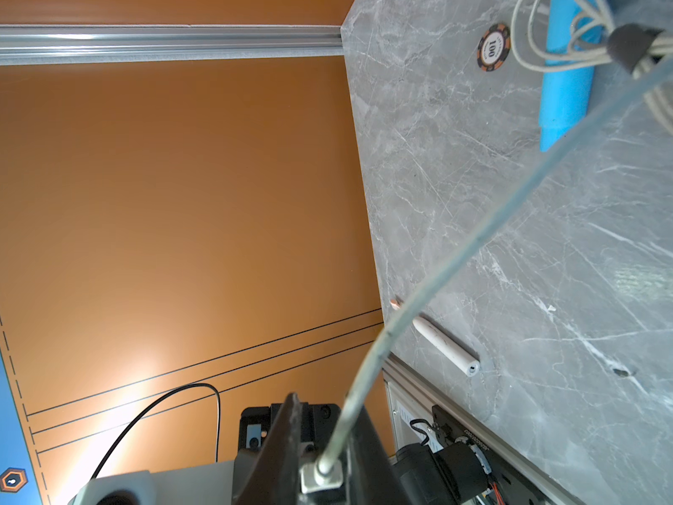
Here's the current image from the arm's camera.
Q1. Okay, how far behind pixel 476,93 does pixel 419,227 sit?
A1. Approx. 15.5 cm.

Q2. I'd like to know how much farther pixel 70,291 is than pixel 513,164 from where the camera is.
A2. Approx. 21.3 cm.

Q3. Given 9.7 cm, is pixel 635,124 nearer the camera than that? Yes or no?
A3. No.

